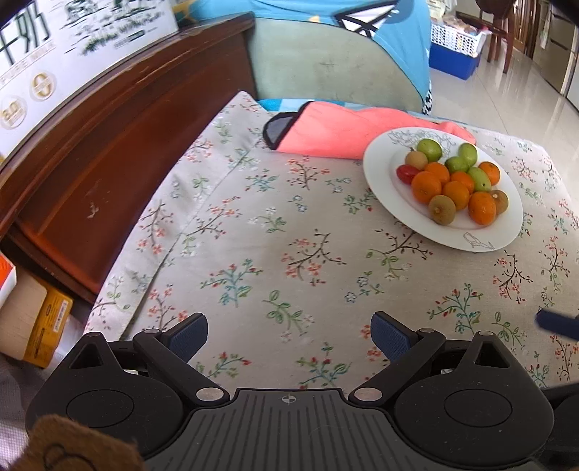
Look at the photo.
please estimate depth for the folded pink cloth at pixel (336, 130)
31.7 centimeters
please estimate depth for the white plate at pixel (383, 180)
27.0 centimeters
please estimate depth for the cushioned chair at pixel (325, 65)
38.5 centimeters
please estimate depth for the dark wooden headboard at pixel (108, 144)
21.1 centimeters
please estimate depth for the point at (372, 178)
26.9 centimeters
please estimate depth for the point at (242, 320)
21.9 centimeters
